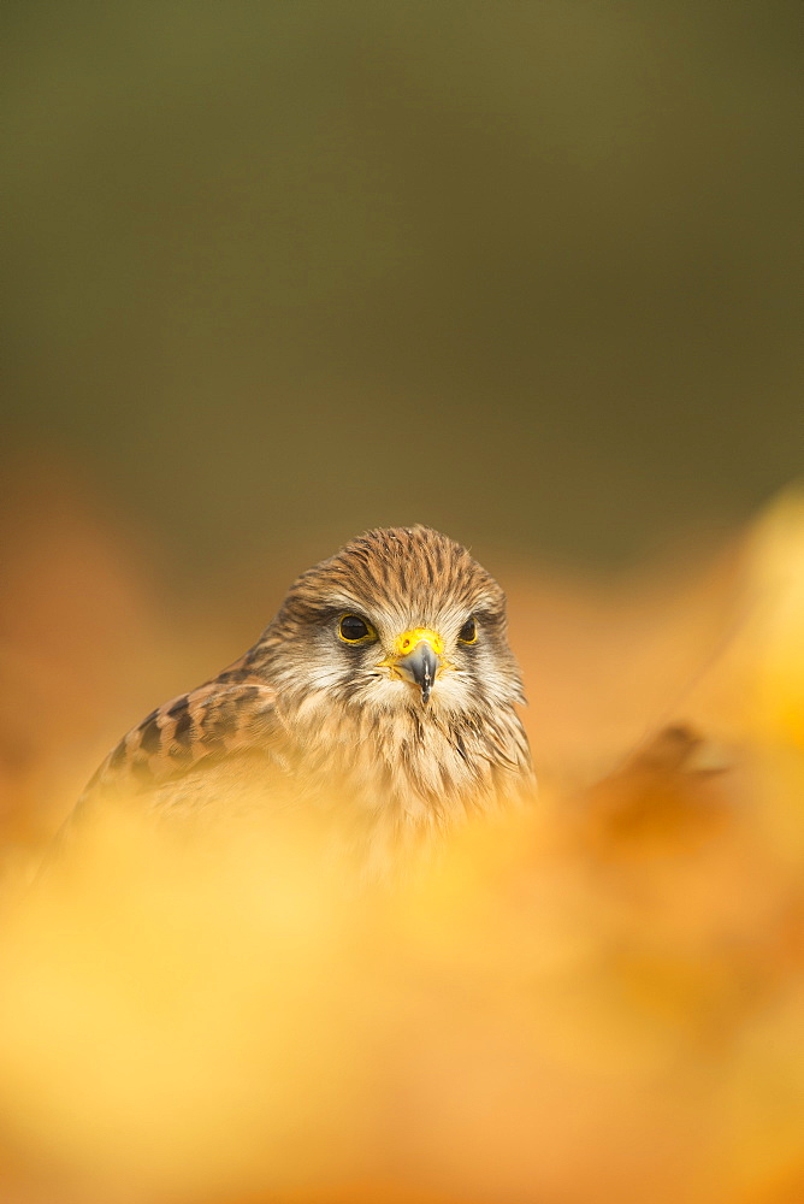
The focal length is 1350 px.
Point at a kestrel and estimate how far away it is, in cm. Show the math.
Location: (353, 700)
Opposite edges: (82, 801), (508, 649)
Size in pixels = sqrt((508 - 82)^2 + (801 - 649)^2) = 452 px
Actual size ≈ 8.2 cm
Depth = focal length * actual size / size in pixels = 1350 * 8.2 / 452 = 24.5 cm
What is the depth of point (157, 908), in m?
0.130
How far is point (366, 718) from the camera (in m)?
0.238
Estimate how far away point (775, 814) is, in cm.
13.2
